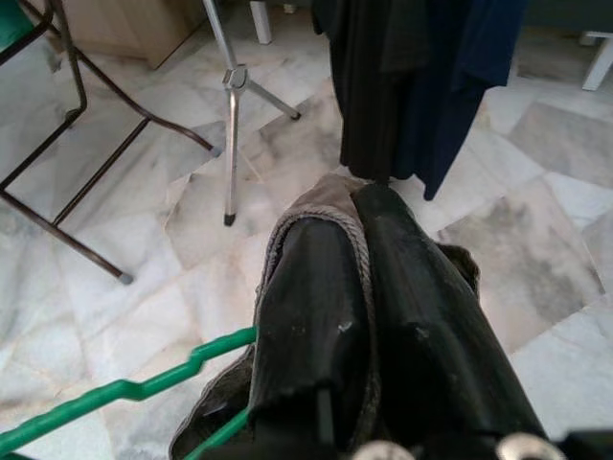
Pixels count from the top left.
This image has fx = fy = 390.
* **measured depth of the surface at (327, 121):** 47.9 inches.
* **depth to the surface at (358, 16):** 22.6 inches.
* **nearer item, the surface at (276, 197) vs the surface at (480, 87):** The surface at (480, 87).
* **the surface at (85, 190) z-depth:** 39.1 inches.
